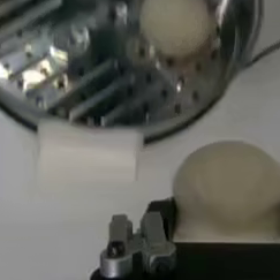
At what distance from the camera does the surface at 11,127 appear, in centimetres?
52.7
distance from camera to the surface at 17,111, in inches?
14.7
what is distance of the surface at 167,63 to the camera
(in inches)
16.1
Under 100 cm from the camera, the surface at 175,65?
Yes
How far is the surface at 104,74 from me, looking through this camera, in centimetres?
40.0
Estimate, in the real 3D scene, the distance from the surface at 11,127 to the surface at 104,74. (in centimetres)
18.5
